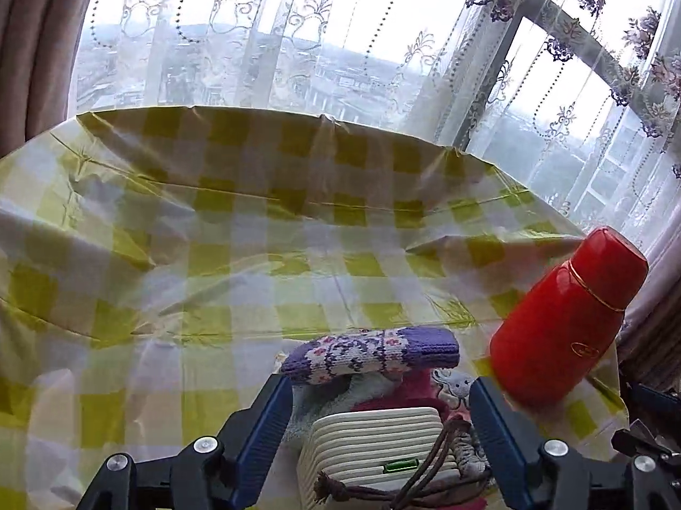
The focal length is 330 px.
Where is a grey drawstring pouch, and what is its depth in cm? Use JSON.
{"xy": [335, 398], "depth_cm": 23.2}
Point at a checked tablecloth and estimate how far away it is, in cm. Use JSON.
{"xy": [180, 265], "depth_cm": 37.0}
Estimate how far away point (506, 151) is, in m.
0.733
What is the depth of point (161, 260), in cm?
35.9
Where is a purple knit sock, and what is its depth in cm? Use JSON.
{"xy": [373, 352], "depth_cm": 22.0}
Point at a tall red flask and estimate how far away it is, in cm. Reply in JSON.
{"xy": [562, 319], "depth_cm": 32.7}
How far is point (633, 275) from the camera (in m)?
0.285
